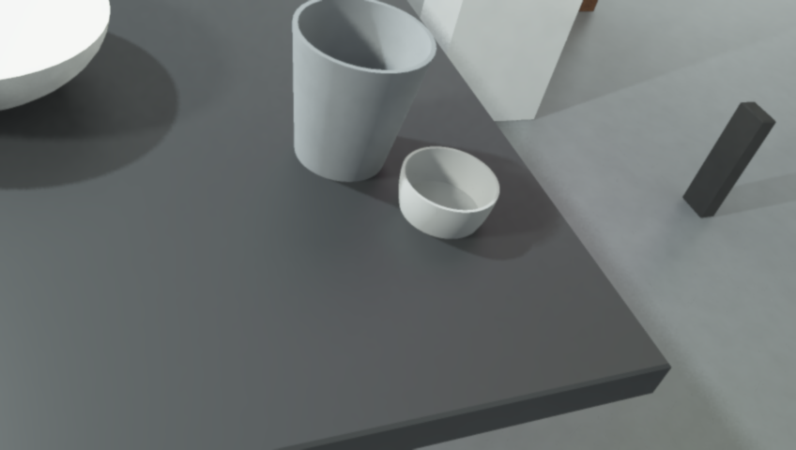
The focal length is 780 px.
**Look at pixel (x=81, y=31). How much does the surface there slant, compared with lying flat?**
48°

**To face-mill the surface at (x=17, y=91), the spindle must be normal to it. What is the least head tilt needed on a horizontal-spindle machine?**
21°

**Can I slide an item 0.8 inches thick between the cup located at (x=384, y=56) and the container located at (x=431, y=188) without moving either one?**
no

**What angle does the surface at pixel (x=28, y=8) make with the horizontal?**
40°

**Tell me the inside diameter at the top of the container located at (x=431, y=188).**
2.4 inches

